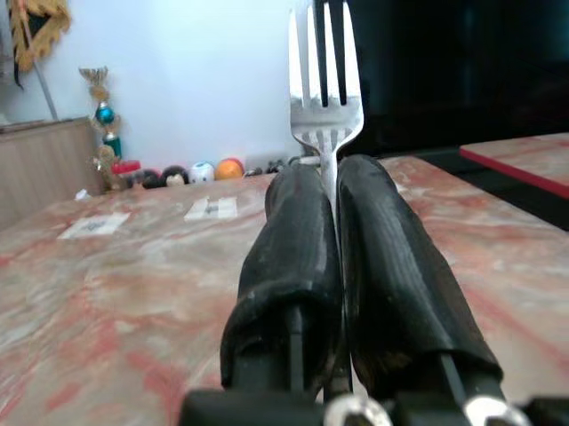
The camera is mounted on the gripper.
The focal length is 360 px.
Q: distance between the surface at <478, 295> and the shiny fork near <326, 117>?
0.299 metres.
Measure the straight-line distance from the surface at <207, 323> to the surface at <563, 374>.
0.279 metres.
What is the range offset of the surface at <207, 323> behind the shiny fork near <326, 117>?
0.230 metres.
